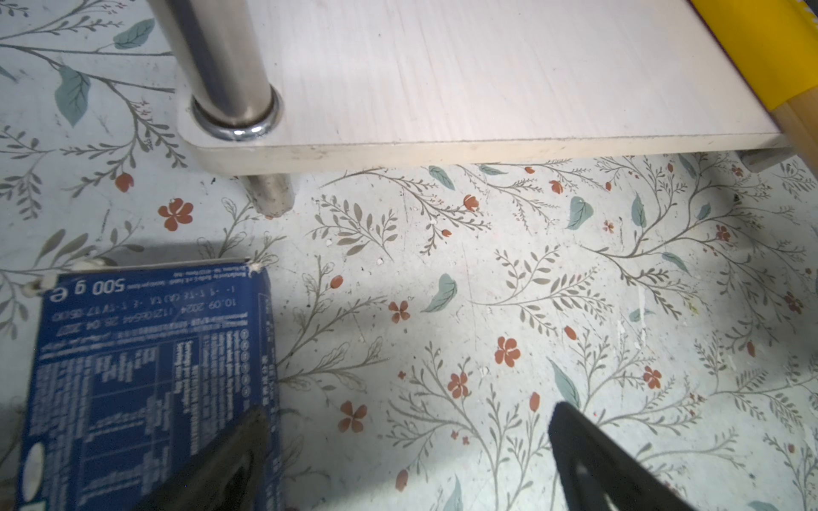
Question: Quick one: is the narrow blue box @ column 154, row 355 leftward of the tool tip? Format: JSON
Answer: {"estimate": true}

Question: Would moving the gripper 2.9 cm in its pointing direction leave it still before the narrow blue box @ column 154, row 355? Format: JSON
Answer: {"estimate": false}

